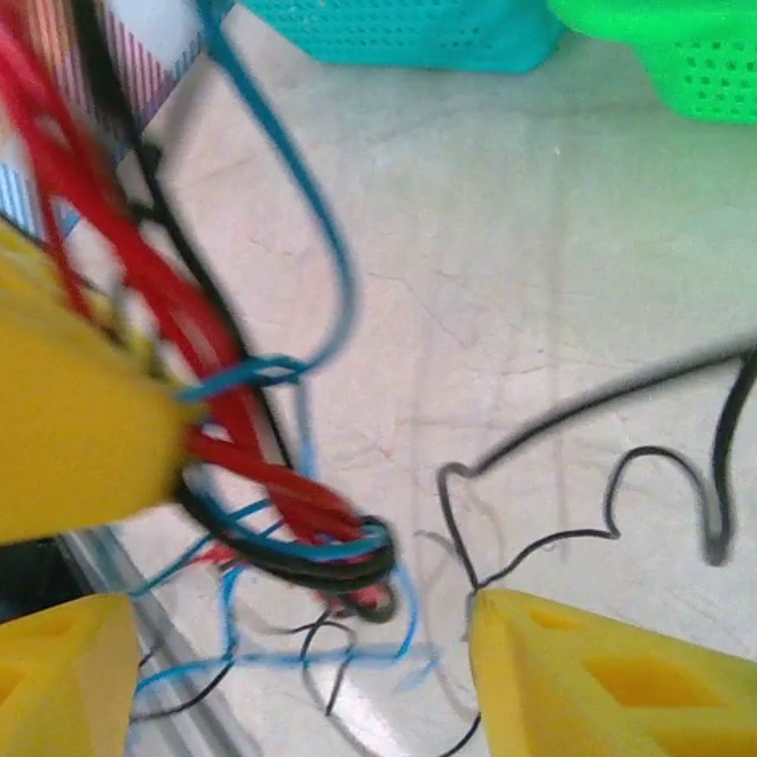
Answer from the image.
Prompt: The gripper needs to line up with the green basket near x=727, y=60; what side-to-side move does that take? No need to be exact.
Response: Right by 6 in

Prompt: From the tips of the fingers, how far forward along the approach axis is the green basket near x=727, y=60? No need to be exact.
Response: About 8 in

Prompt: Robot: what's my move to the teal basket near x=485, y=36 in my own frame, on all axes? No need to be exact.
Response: Right by 4 in; up by 4 in; forward by 12 in

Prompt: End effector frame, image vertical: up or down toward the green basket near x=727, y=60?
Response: Up

